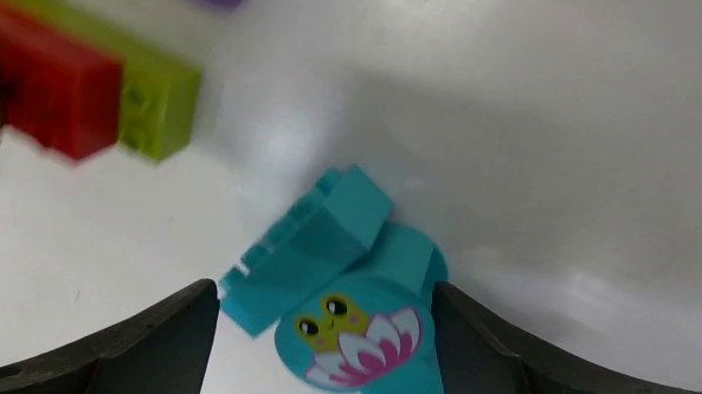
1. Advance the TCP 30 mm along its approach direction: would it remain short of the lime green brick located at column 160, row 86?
Yes.
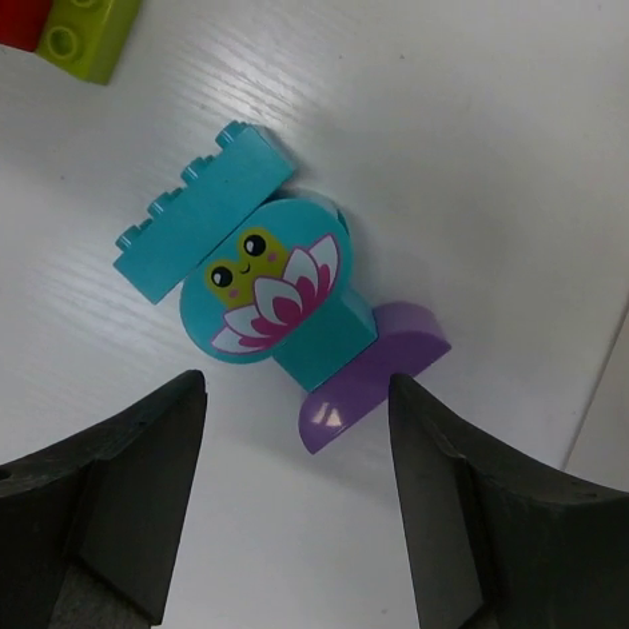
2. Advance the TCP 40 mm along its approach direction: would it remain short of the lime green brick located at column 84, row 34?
Yes.
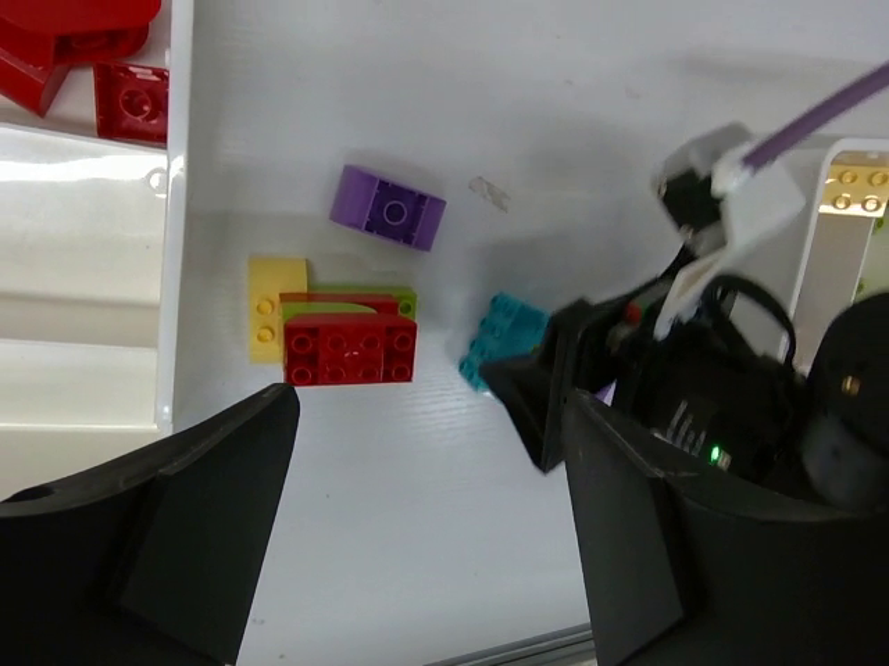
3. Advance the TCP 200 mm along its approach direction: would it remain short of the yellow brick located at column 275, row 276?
No.
